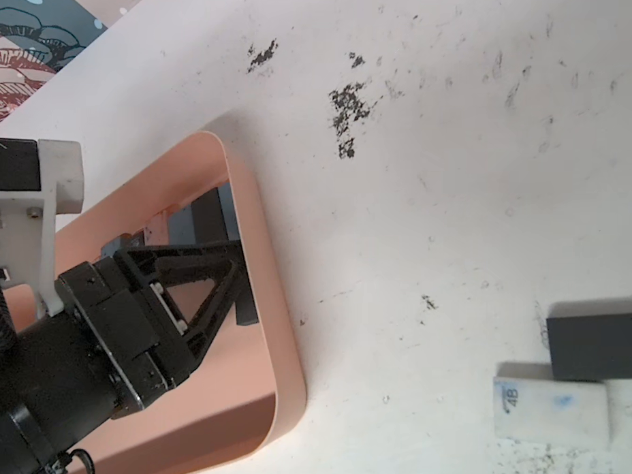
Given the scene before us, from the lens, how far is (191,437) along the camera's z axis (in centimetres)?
29.5

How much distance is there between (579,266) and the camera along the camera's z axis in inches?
8.32

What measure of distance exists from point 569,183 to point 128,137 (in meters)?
0.341

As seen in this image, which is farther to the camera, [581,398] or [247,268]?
[247,268]

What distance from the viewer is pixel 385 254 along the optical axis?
25.9 centimetres

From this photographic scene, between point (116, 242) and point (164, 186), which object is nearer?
point (164, 186)

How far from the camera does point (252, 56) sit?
1.136 feet

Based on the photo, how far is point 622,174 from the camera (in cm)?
21.1

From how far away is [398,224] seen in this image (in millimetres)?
259

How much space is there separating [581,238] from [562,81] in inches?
2.97

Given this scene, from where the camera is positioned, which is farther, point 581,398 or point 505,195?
point 505,195

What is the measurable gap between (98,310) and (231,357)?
0.368ft

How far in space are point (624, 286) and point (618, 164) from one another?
0.172 feet

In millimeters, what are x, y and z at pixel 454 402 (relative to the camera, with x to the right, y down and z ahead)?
(68, 76, 224)

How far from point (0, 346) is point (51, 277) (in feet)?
0.158

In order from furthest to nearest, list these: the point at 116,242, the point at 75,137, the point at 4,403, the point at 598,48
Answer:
the point at 75,137, the point at 116,242, the point at 598,48, the point at 4,403

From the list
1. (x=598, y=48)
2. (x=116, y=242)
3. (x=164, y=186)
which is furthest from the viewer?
(x=116, y=242)

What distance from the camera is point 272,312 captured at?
0.256 metres

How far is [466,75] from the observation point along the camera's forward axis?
25.9 cm

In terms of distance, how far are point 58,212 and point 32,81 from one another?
0.382 m

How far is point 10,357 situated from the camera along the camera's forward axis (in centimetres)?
19.1

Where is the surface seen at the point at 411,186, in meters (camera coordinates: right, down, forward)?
(0.054, -0.026, 0.260)

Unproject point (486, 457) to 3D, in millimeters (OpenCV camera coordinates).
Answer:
(79, 96, 212)
